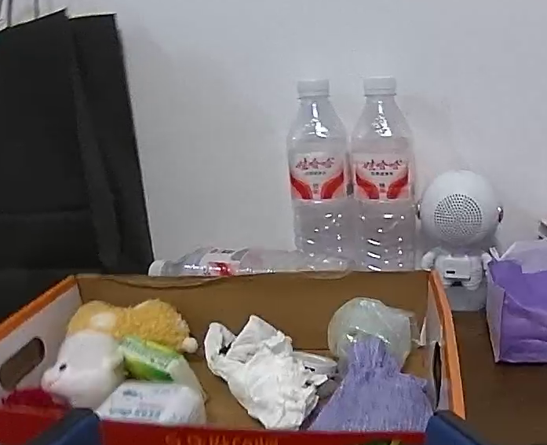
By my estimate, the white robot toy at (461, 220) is 54 centimetres from the camera.
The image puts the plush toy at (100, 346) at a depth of 42 centimetres.
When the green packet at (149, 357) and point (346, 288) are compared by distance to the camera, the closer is the green packet at (149, 357).
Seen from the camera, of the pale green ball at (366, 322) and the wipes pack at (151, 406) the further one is the pale green ball.
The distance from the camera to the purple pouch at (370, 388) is 35 centimetres.
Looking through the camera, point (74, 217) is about 56 centimetres away.
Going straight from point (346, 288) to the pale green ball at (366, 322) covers 7 centimetres.
